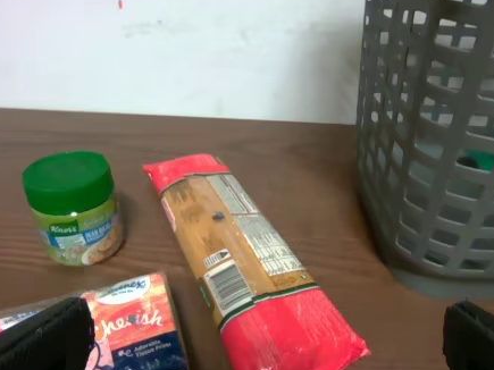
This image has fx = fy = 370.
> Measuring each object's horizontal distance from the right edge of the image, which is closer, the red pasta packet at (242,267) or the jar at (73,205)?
the red pasta packet
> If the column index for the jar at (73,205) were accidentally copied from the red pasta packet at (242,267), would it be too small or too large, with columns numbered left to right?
too large
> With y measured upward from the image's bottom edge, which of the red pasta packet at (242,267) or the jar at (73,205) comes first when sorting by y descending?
the jar
